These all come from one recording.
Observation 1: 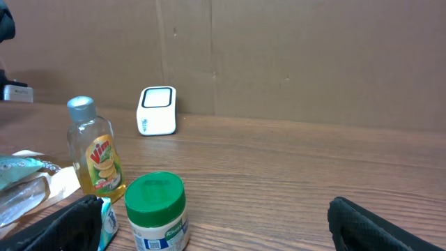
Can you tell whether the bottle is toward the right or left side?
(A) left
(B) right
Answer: A
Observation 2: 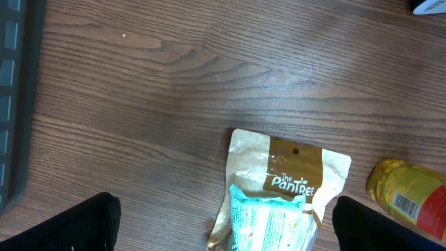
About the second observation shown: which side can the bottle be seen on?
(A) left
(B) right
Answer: B
